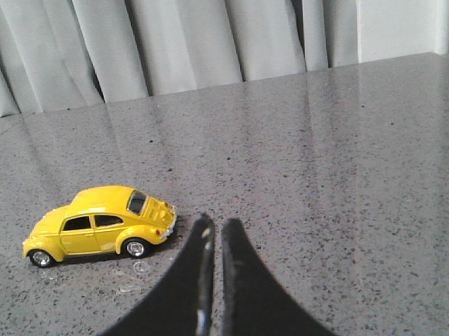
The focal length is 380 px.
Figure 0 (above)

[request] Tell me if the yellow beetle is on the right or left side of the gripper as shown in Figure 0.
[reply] Left
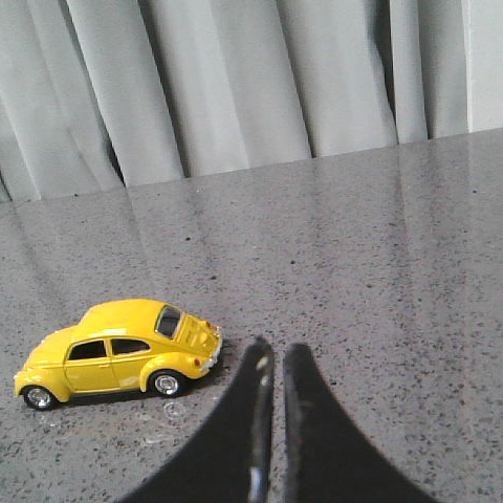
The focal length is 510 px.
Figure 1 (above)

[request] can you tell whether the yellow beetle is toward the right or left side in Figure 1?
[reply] Left
